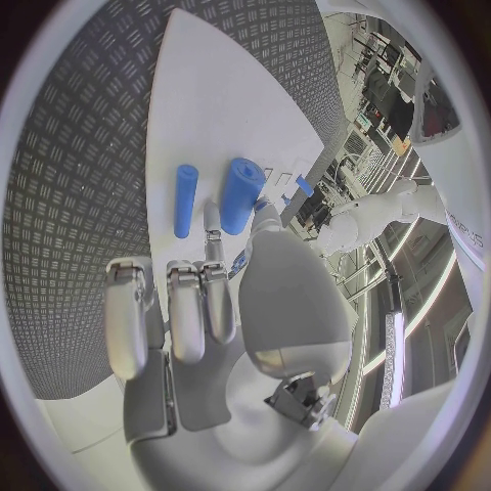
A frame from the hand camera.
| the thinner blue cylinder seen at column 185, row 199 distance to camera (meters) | 0.09 |
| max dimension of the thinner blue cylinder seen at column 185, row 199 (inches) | 2 |
